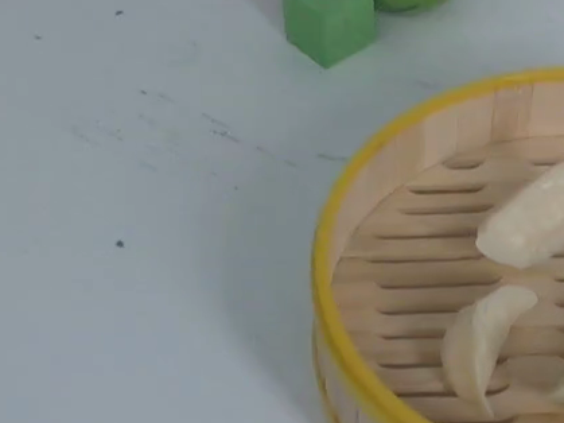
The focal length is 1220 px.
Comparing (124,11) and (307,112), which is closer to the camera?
(307,112)

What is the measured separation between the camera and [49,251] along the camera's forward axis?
0.59 m

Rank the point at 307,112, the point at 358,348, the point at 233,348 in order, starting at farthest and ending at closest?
the point at 307,112 > the point at 233,348 > the point at 358,348

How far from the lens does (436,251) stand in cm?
52.1

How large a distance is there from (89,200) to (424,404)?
0.23m

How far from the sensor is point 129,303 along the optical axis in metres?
0.56

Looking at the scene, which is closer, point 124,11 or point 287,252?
point 287,252

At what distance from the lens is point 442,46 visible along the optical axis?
26.62 inches

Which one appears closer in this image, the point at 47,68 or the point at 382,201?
the point at 382,201

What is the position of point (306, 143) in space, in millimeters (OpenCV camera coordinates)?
(12, -35, 630)

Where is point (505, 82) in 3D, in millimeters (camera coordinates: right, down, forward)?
(98, -56, 541)

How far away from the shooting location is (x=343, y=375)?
1.463ft

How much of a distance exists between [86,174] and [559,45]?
0.26 meters

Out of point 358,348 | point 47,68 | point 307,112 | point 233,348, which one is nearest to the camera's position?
point 358,348

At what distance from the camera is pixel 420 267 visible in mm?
515

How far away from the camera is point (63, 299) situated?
56.8 cm

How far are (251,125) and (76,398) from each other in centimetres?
18.8

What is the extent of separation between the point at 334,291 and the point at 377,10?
0.721 ft

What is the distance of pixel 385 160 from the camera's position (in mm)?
528

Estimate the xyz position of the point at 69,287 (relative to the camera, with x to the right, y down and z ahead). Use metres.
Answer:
(-0.100, 0.036, 0.574)

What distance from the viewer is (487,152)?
554mm

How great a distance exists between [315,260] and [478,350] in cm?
7.2

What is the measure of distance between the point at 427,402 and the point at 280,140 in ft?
0.68
